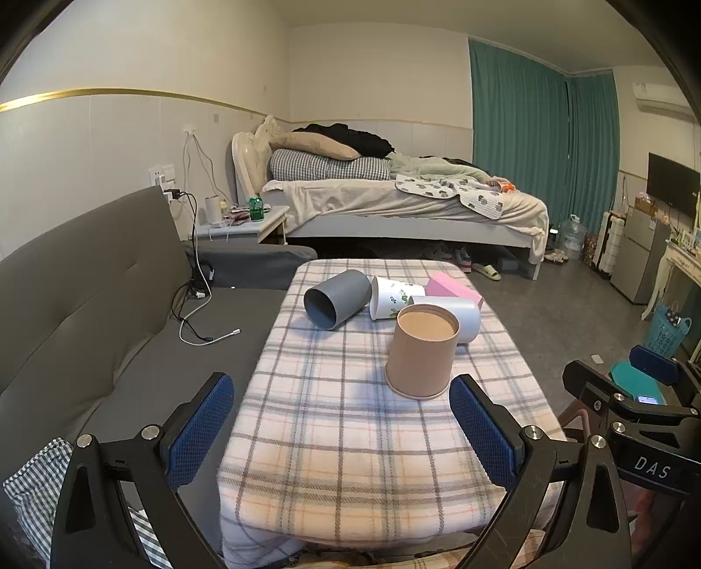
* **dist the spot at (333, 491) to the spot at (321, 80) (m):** 3.31
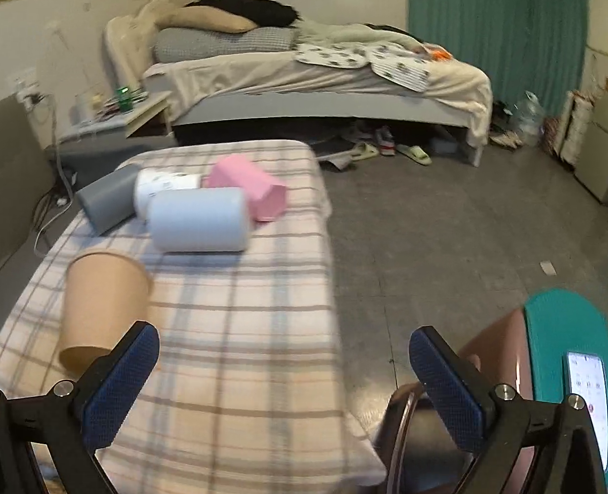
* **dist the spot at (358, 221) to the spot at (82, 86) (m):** 1.46
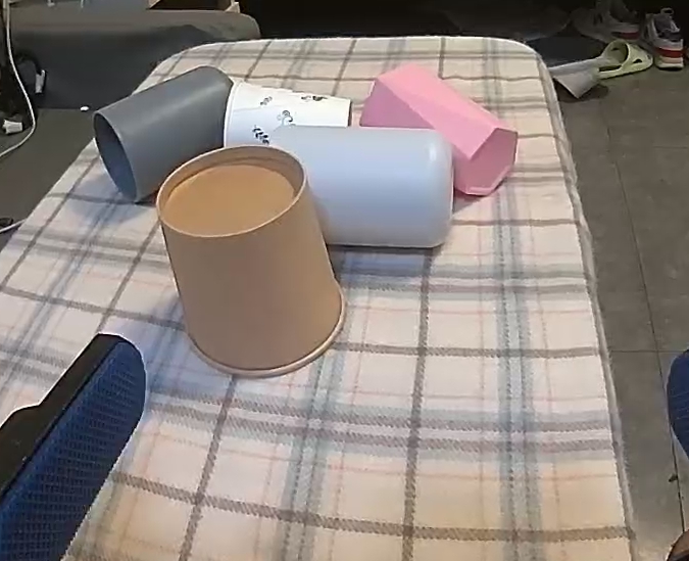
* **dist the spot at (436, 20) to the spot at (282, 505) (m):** 1.80
